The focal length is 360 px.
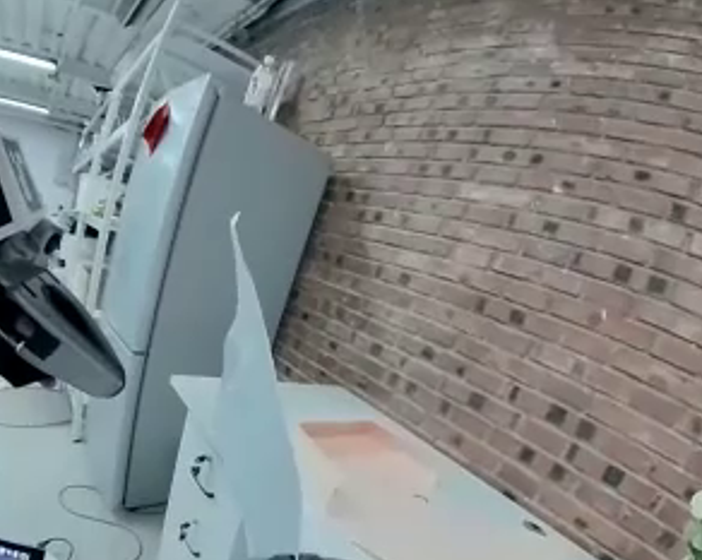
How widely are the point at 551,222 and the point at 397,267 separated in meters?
0.469

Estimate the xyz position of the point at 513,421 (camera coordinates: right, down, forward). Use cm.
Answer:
(41.2, 33.0, 82.8)

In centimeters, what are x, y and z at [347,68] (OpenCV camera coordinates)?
(0.2, -95.5, 162.6)

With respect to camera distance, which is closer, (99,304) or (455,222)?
(455,222)

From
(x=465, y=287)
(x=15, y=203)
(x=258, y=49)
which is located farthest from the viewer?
(x=258, y=49)

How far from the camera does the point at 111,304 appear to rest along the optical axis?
3.917 ft

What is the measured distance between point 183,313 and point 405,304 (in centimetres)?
70.0

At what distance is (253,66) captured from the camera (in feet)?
5.745

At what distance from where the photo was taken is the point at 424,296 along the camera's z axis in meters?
1.098

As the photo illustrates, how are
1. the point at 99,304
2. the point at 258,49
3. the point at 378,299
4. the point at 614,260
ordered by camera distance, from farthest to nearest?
1. the point at 258,49
2. the point at 99,304
3. the point at 378,299
4. the point at 614,260

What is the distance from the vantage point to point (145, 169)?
3.869ft

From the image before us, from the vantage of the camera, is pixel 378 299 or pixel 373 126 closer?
pixel 378 299

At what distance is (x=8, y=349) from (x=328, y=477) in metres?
0.445

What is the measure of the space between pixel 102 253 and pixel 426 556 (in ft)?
5.167

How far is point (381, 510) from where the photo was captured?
1.708 ft

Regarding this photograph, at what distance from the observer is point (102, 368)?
21.3 cm

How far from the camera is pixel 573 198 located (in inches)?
35.04

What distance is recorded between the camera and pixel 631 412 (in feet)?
2.206

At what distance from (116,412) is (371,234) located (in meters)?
1.086

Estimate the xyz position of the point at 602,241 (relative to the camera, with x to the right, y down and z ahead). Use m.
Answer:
(0.593, -0.117, 0.819)

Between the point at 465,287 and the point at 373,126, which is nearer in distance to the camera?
the point at 465,287

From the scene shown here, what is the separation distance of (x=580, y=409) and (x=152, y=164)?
1.417 metres

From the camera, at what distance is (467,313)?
0.996m
